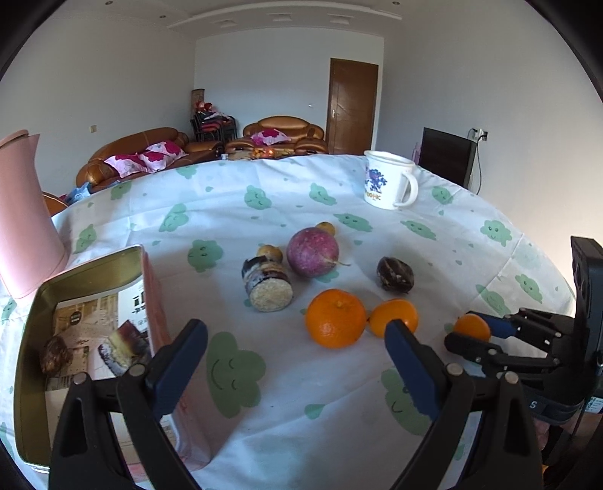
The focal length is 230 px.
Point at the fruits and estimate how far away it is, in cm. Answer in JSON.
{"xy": [335, 323], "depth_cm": 15.4}
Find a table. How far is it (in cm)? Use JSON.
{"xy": [471, 241], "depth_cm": 31.4}
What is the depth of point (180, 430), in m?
0.08
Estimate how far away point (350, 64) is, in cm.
294.1
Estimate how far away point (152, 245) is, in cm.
27.1
